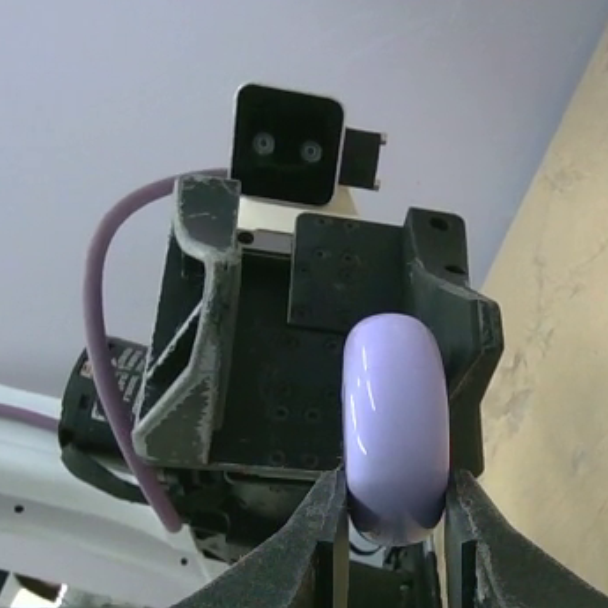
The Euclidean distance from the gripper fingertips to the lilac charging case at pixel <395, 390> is 1.1 in.
